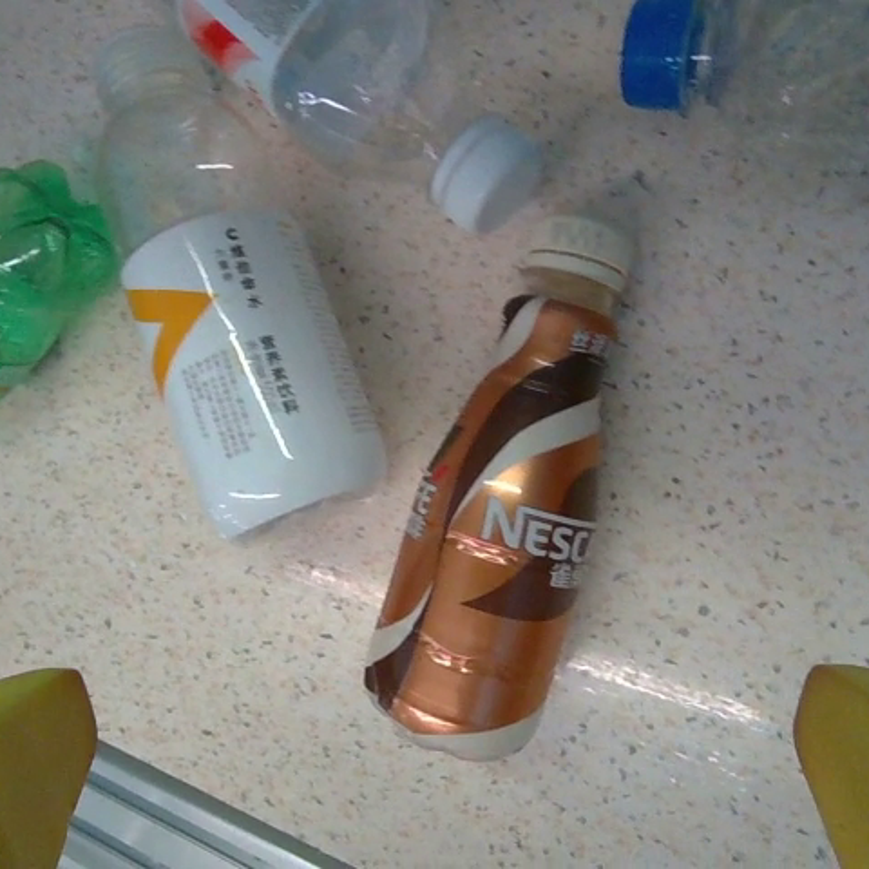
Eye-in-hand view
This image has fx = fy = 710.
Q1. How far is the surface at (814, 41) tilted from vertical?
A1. Approx. 52°

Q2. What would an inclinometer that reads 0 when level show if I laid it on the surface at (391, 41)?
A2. Approx. 56°

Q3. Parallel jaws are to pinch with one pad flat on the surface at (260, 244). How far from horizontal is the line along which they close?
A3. Approx. 26°

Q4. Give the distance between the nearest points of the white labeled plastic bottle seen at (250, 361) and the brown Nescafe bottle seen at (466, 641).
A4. Approx. 0.019 m

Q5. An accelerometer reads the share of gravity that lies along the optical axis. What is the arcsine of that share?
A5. Approx. 67°

